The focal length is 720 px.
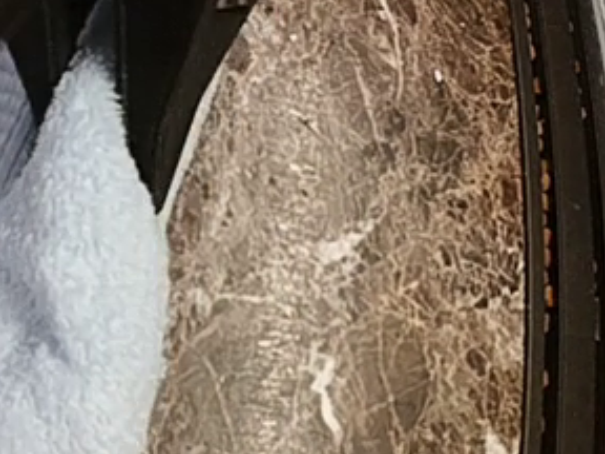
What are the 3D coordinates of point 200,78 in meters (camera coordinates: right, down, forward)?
(-0.022, -0.033, 0.157)

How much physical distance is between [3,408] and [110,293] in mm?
33

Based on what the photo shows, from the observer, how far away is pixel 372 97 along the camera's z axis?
26.8cm

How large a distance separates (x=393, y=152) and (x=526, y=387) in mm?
101

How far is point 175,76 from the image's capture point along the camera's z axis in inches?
5.96

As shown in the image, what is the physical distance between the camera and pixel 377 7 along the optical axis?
283 mm

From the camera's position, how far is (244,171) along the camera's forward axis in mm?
237

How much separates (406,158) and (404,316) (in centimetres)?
5.9

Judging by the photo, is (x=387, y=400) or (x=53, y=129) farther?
(x=387, y=400)

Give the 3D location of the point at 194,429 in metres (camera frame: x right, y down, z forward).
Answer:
(-0.031, 0.060, 0.206)

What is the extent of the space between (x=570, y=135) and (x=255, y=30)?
150 mm

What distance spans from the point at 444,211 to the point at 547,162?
0.07m

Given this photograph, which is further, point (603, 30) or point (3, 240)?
point (603, 30)

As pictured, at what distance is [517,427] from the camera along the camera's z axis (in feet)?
0.83

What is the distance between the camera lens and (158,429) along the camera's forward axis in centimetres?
20.2

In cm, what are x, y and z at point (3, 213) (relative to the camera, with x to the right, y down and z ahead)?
(-6.7, -0.3, 15.3)

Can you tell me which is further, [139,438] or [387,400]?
[387,400]

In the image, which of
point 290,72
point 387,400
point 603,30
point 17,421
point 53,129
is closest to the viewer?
point 17,421

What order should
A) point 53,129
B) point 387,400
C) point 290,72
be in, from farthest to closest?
point 290,72 → point 387,400 → point 53,129

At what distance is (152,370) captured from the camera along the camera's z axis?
153mm

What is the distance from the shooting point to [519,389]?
0.26 metres

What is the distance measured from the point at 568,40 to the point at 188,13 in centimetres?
24.5

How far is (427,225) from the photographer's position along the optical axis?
0.26 meters
